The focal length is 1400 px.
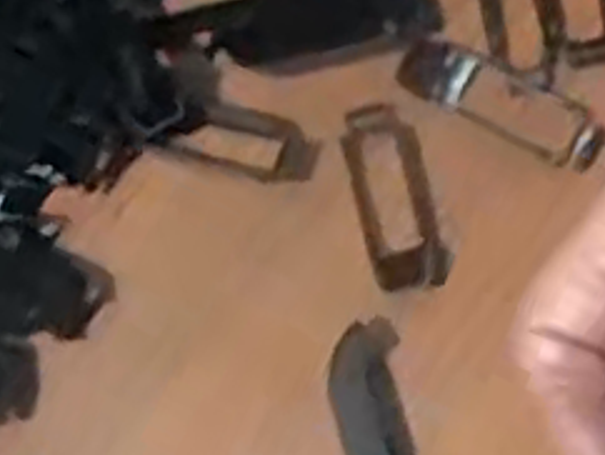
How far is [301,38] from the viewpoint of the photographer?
0.395 metres

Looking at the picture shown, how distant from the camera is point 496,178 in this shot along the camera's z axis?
0.377 m

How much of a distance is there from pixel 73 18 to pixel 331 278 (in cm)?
10.0

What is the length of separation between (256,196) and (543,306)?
12.6 cm

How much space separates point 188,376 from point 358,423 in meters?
0.054

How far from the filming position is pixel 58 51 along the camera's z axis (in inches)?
15.16

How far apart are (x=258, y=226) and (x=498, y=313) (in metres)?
0.070

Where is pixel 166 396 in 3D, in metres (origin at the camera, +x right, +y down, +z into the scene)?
(-0.036, 0.045, 0.375)

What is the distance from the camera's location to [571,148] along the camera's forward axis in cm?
37.3

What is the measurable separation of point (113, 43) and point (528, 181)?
4.70 inches

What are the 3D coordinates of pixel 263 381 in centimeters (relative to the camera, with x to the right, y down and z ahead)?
(-1.0, 4.1, 37.2)

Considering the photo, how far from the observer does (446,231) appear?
0.376 m

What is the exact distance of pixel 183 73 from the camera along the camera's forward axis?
40.0 cm

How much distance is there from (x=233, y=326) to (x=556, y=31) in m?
0.121

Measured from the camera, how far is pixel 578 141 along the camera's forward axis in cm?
37.2

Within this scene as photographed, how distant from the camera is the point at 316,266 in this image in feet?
1.232

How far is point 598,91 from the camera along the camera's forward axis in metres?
0.383

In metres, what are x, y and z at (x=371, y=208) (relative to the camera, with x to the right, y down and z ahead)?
(0.019, -0.005, 0.378)
